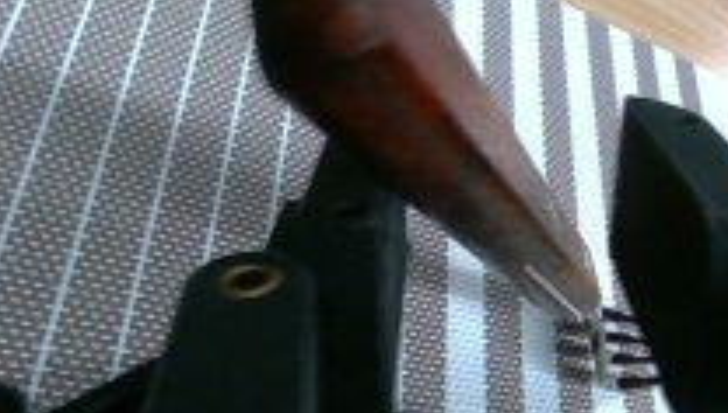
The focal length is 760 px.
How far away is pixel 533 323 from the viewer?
200mm

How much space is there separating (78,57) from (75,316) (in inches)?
2.30

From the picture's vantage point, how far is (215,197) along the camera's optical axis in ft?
0.572

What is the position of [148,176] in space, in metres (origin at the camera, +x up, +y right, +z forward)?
(0.007, -0.046, 0.170)

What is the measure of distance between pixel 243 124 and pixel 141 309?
1.98 inches

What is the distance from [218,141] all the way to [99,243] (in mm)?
36

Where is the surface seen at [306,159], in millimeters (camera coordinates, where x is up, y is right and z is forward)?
(12, -14, 189)

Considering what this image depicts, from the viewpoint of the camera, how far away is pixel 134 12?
18.4 centimetres

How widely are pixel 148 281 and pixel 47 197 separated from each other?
0.085 ft

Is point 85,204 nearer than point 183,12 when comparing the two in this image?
Yes

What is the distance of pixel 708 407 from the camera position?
0.080 metres

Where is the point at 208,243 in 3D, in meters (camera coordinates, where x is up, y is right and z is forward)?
(-0.008, -0.033, 0.170)

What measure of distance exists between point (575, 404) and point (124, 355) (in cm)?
11.1

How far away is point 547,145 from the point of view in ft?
0.755

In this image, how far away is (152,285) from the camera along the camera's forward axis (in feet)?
0.528

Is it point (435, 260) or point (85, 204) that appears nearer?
point (85, 204)

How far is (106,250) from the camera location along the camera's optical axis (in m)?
0.160

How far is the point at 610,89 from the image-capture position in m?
0.257

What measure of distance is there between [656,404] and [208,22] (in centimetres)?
15.7

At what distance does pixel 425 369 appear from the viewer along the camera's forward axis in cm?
18.1
